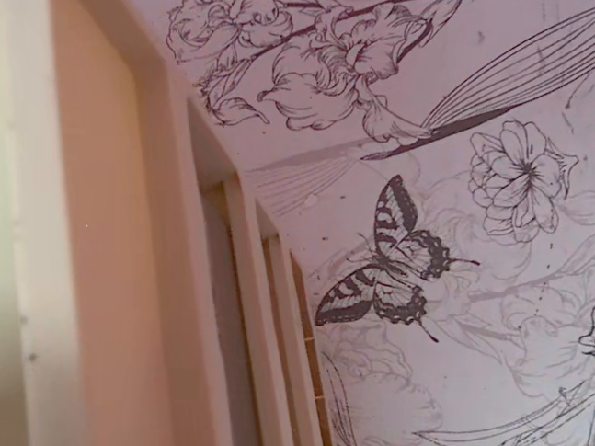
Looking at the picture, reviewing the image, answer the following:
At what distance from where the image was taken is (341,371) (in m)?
0.344

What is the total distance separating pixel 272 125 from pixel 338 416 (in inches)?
6.52

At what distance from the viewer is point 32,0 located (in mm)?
89

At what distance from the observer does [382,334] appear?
0.346 meters

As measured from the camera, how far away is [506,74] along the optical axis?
0.371 metres

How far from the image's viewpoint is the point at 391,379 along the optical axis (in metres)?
0.339

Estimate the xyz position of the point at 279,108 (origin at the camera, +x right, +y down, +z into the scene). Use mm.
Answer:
(-13, -64, 386)

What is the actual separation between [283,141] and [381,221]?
0.075 meters

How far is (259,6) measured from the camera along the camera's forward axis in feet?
1.329

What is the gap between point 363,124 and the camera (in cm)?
37.6

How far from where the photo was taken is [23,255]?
7.9 cm

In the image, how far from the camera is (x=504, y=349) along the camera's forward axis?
335mm

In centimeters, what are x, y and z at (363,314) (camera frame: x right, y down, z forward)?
(3.5, 4.9, 35.0)

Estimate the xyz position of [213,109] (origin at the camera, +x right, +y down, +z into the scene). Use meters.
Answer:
(-0.055, -0.065, 0.392)

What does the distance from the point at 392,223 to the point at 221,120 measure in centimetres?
12.2
